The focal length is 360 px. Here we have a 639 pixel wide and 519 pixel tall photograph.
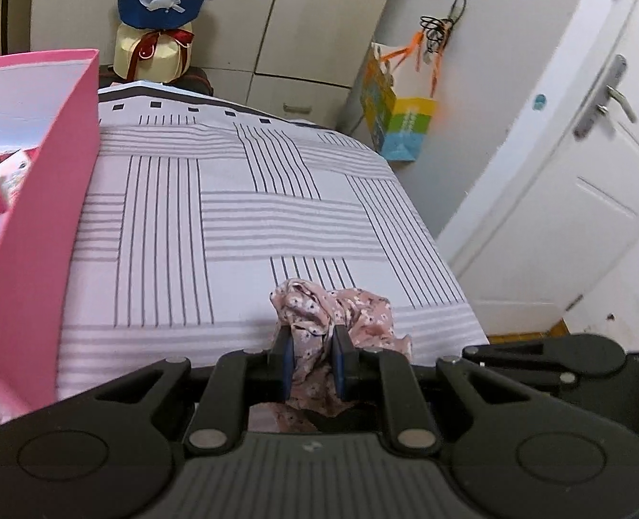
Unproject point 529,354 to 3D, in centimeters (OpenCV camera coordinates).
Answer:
(10.6, 4.8, 15.2)

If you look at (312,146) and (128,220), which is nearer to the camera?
(128,220)

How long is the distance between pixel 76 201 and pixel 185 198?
104 millimetres

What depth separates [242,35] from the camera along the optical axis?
0.85 meters

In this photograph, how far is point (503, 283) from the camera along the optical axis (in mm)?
956

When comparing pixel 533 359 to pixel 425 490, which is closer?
pixel 425 490

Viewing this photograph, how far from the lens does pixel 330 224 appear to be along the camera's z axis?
1.175 feet

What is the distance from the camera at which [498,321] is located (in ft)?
3.78

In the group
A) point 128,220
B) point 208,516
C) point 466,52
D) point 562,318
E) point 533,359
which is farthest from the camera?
point 562,318

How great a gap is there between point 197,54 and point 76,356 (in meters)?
0.95

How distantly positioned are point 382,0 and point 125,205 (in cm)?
102.3

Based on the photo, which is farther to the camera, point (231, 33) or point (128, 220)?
point (231, 33)

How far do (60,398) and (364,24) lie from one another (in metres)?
1.16

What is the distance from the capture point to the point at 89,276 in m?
0.23

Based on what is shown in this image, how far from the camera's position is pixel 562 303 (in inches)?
45.96

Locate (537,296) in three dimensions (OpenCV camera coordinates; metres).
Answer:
(0.764, 0.134, 1.077)

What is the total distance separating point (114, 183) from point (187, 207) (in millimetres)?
80

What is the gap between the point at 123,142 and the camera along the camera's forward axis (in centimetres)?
33.0

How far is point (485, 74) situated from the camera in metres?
0.61

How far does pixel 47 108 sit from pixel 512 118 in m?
0.71

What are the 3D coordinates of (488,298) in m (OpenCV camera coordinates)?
(0.518, 0.120, 1.003)

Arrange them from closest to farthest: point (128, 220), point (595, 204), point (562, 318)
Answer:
1. point (128, 220)
2. point (595, 204)
3. point (562, 318)

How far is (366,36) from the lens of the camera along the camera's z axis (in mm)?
963
